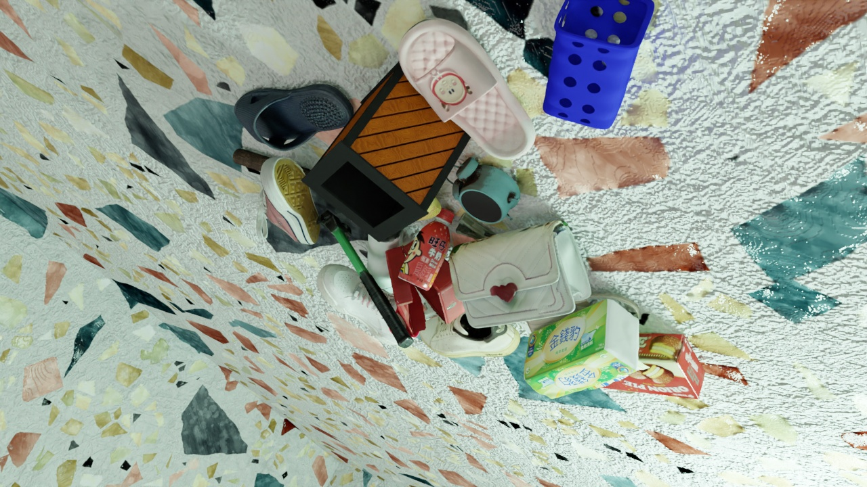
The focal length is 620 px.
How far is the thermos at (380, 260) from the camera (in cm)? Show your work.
Edge pixels: (400, 233), (391, 293)
Real span across the line of sight ≈ 12.0 cm
Apparent span = sqrt((400 - 391)^2 + (293 - 233)^2) = 61 px
Depth = focal length * real span / apparent span = 620 * 12.0 / 61 = 122.0 cm
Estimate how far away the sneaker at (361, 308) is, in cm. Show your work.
Edge pixels: (338, 264), (386, 343)
Real span across the line of sight ≈ 18.3 cm
Apparent span = sqrt((386 - 338)^2 + (343 - 264)^2) = 92 px
Depth = focal length * real span / apparent span = 620 * 18.3 / 92 = 123.3 cm
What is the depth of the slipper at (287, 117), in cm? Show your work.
Edge pixels: (238, 120), (354, 111)
Real span across the line of sight ≈ 18.7 cm
Apparent span = sqrt((354 - 238)^2 + (120 - 111)^2) = 116 px
Depth = focal length * real span / apparent span = 620 * 18.7 / 116 = 99.9 cm
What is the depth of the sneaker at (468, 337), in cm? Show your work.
Edge pixels: (420, 337), (520, 334)
Real span across the line of sight ≈ 20.9 cm
Apparent span = sqrt((520 - 420)^2 + (337 - 334)^2) = 100 px
Depth = focal length * real span / apparent span = 620 * 20.9 / 100 = 129.6 cm
